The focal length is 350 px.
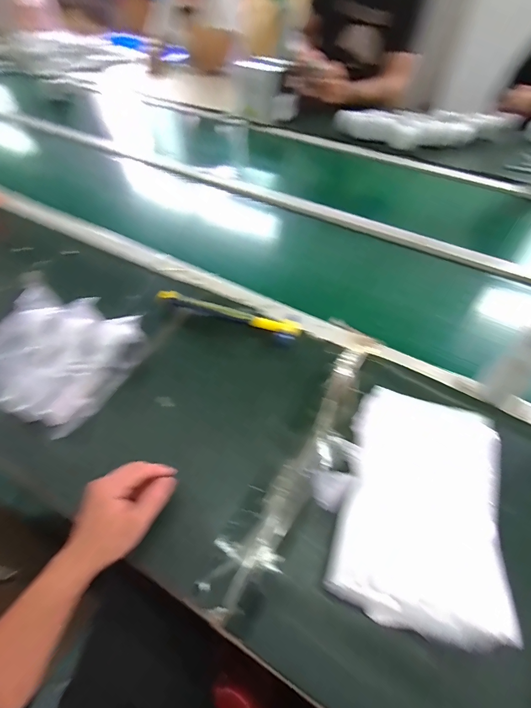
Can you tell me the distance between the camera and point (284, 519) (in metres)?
0.419

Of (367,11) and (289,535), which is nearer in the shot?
(289,535)

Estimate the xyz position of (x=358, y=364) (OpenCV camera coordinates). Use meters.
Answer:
(0.146, 0.016, 0.550)

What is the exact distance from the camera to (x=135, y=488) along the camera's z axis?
15.22 inches

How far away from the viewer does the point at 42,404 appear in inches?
18.63

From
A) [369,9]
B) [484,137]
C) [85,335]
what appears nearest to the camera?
[85,335]

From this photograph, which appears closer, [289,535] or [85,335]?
[289,535]

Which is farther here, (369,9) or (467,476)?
(369,9)

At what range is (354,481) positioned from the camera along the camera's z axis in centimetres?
41.0

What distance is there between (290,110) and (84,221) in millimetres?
803

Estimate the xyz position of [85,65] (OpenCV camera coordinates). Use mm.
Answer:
(-806, -1296, 1564)

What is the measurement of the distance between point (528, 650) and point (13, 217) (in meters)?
1.019

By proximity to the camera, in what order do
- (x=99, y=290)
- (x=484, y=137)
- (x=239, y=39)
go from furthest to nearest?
(x=239, y=39) > (x=484, y=137) > (x=99, y=290)

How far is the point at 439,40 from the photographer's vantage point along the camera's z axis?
5.675ft

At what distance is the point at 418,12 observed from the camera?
3.693 ft

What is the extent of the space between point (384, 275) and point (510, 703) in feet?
3.379

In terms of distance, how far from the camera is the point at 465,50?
168.9cm

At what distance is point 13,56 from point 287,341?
198.6cm

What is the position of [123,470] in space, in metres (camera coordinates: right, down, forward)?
(-0.161, 0.132, 0.395)

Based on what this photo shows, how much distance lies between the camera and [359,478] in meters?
0.411

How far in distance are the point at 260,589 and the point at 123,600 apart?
301 millimetres

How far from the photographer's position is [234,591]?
37.8cm

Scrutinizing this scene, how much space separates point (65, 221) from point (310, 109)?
87.3 cm
